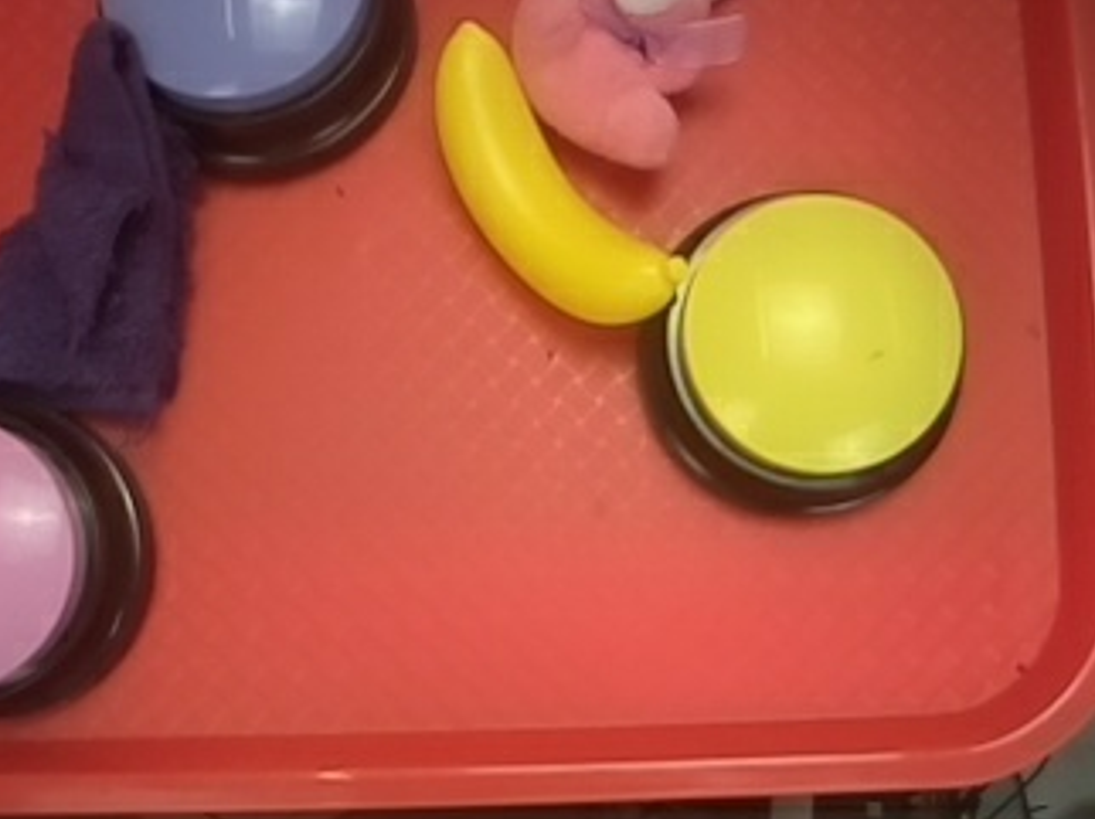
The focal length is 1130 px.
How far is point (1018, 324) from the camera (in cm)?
30.9
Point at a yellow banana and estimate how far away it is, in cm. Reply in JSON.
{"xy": [532, 192], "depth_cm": 28.1}
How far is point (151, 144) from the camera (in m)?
0.28
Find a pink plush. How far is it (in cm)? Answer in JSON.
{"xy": [637, 15], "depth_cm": 27.8}
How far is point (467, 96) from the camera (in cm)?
28.0
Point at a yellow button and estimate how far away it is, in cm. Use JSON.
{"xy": [814, 338], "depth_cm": 27.0}
